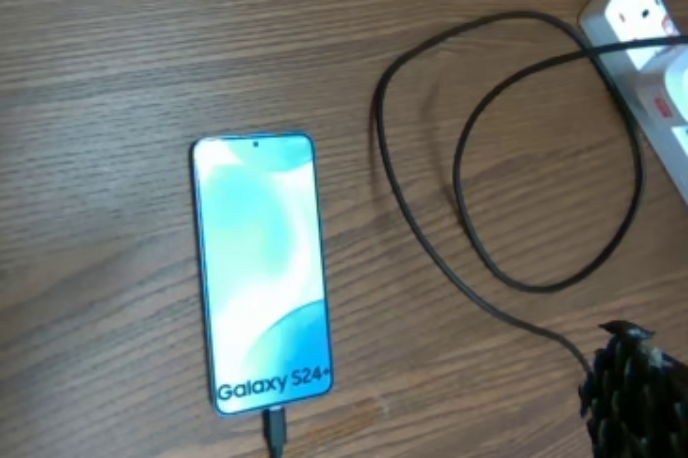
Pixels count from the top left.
The phone has a width of 7.4 cm.
The distance between the camera and the phone comes out to 35.9 cm.
The overall length of the phone works out to 15.6 cm.
